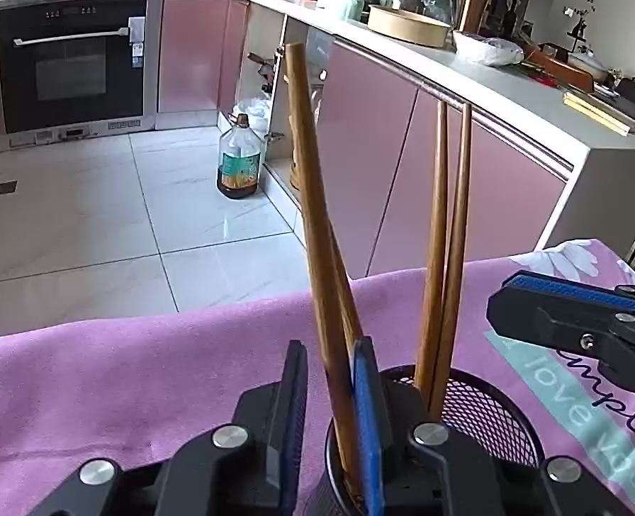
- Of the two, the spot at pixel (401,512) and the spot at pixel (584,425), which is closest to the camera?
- the spot at pixel (401,512)
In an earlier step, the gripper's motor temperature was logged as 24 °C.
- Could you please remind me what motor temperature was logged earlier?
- The logged motor temperature was 24 °C.
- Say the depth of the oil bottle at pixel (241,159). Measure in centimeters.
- 166 centimetres
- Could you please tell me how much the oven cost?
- I'm afraid the photo can't tell me the oven's price.
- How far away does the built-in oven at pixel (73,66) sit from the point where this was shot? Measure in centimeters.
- 169 centimetres
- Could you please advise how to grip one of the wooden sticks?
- Gently, around its middle.
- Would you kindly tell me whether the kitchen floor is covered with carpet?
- No, the floor is covered with pale tiles.
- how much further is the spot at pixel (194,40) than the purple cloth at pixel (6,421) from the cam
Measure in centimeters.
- 171 centimetres
